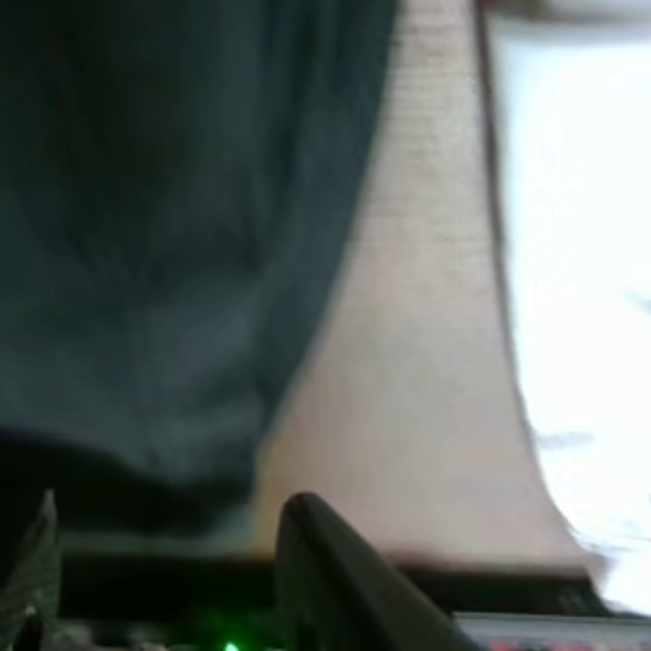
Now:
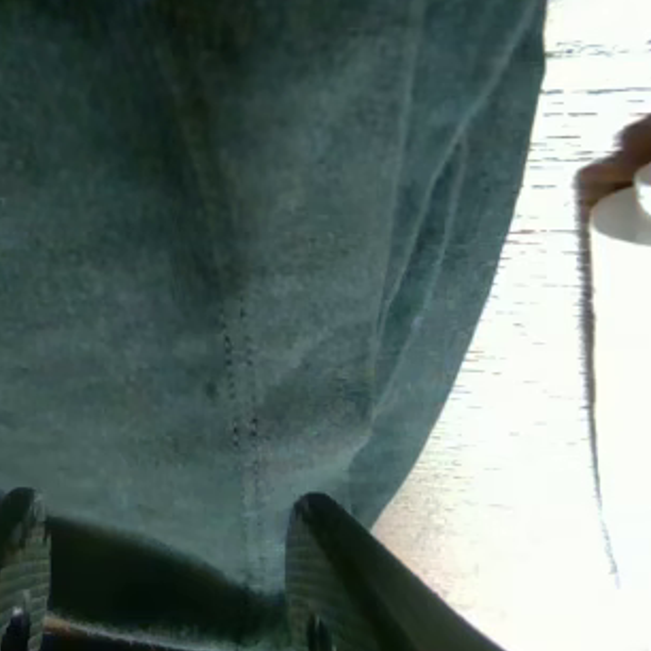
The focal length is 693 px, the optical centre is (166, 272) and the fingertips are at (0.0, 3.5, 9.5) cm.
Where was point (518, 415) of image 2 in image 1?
[423, 266]
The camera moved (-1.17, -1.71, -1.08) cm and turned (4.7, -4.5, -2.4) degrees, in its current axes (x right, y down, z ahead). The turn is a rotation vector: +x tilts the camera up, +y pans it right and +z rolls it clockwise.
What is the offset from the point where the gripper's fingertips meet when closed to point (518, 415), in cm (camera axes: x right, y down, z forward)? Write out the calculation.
Same point in image 1: (423, 266)
Lens distortion: small
With the camera's turn undone = (423, 266) rotated by (-4.7, 4.5, 2.4) degrees = (487, 336)
Shift in y = 336 - 415 = -79 px
Pixels from centre = 336 - 272 = 64 px
Depth = (focal length * move down - pixels from centre * move ahead) / shift = (693 * (-1.71) - 64 * (-1.08)) / (-79) = (-1185.03 - (-69.12)) / (-79) = -1115.91 / (-79) = 14.1 cm
Right of the camera = (x - centre x) * depth / focal length = (518 - 166) * 14.1 / 693 = 7.2 cm
Down from the camera = (y - centre y) * depth / focal length = (415 - 272) * 14.1 / 693 = 2.9 cm
Offset = (right, down, depth) - fingertips = (7.2, 2.9, 14.1) - (0.0, 3.5, 9.5) = (7.2, -0.6, 4.6) cm
Would closing now pinch that exact spot? no
